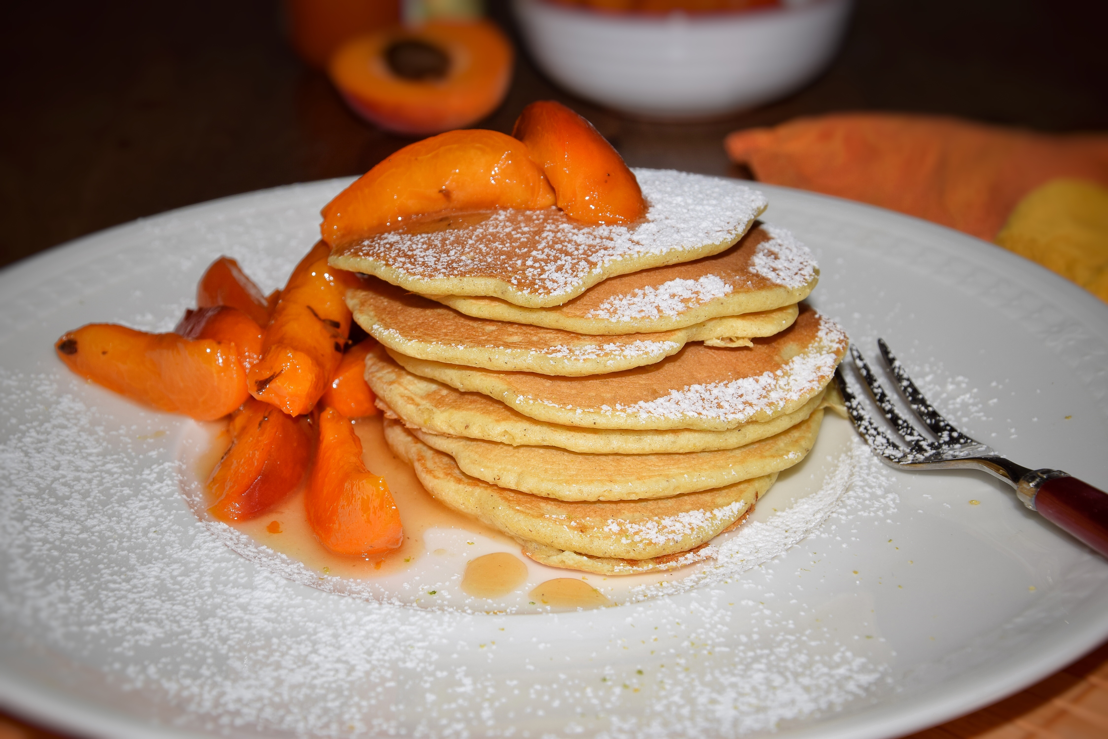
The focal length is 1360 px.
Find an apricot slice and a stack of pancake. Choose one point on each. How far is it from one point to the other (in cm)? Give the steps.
Apricot slice: pixel (438, 184), depth ~ 30.1 cm
Stack of pancake: pixel (597, 369), depth ~ 27.1 cm
Offset across the image ~ 5.4 cm
Depth offset = 30.1 - 27.1 = 3.0 cm
Total distance = sqrt(offset across the image**2 + depth offset**2) = sqrt(5.4**2 + 3.0**2) = 6.2 cm
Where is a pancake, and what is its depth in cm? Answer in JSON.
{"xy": [532, 432], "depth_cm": 28.0}
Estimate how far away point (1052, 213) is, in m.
0.40
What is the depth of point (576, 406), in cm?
27.4
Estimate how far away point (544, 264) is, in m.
0.28
